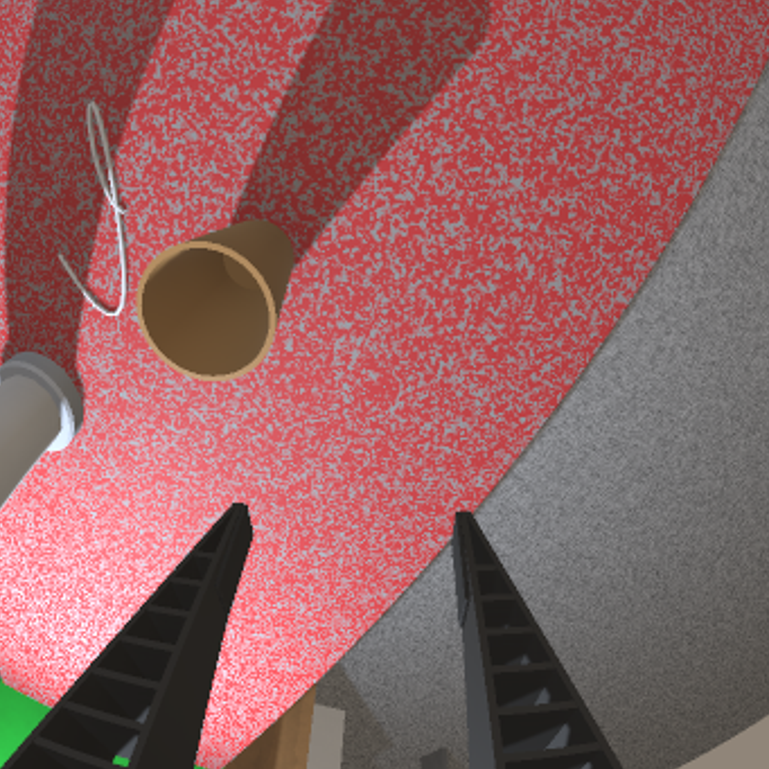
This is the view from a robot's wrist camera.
- From this vantage point, how far off is the cup?
- The depth is 285 millimetres.
- Robot, how far up or down in your own frame do you need to shift to line up with the surface at (632, 118)?
- You need 112 millimetres up.
- Tell me how far the end effector's fingertips are from the surface at (384, 249).
- The gap is 214 millimetres.
- What is the lateral distance, with direction, from the gripper tips to the cup?
- Estimate: 95 millimetres left.
- Where is the surface at (632, 118) left-right relative to the gripper fingers, and how far?
- That's 156 millimetres right.
- Tell me the sideways distance I'd have to cover to line up with the surface at (264, 379).
- 81 millimetres left to line up with the surface at (264, 379).
